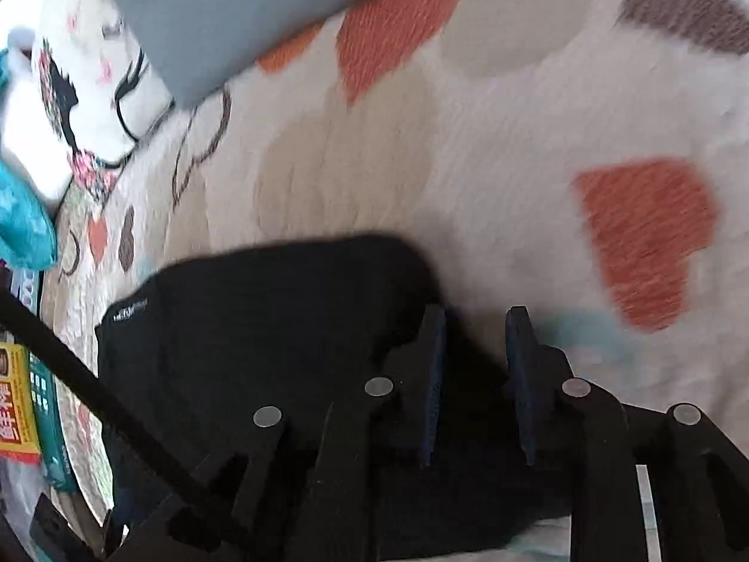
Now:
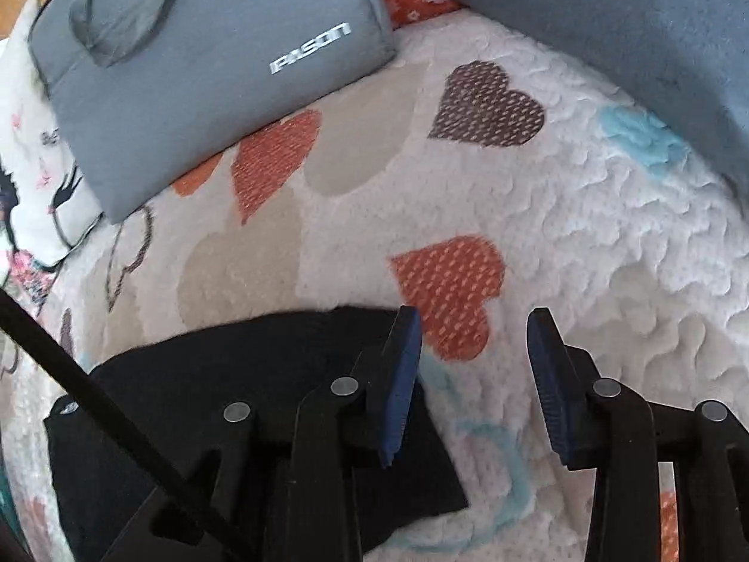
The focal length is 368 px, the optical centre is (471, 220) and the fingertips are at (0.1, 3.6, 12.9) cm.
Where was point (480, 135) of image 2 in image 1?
[688, 30]
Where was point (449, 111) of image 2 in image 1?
out of view
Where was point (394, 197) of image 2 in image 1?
[573, 90]
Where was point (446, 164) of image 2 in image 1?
[646, 57]
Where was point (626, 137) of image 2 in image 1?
out of view
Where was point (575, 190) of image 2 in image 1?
out of view
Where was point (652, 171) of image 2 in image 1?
out of view
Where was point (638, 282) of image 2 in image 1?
out of view
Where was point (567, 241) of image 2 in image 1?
out of view
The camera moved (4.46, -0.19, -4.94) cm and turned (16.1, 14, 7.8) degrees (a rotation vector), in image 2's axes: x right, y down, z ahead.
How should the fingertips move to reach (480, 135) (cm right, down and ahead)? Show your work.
In image 1: (688, 30)
Lens distortion: too large to triangulate
Depth: about 21.2 cm
Right of the camera = (x - centre x) * depth / focal length = (480 - 471) * 21.2 / 368 = 0.5 cm
Down from the camera = (y - centre y) * depth / focal length = (135 - 220) * 21.2 / 368 = -4.9 cm
Offset = (right, down, depth) - fingertips = (0.5, -4.9, 21.2) - (0.1, 3.6, 12.9) = (0.4, -8.5, 8.3) cm
If I closed now, would that point be between the fingertips? no
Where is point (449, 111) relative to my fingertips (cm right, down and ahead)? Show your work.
In image 1: out of view, so can't triangulate
Depth: about 22.4 cm
Right of the camera: about -1.4 cm
Down from the camera: about -6.8 cm
Offset = (right, down, depth) - fingertips = (-1.4, -6.8, 22.4) - (0.1, 3.6, 12.9) = (-1.5, -10.4, 9.5) cm
If I closed now, would that point be between the fingertips? no
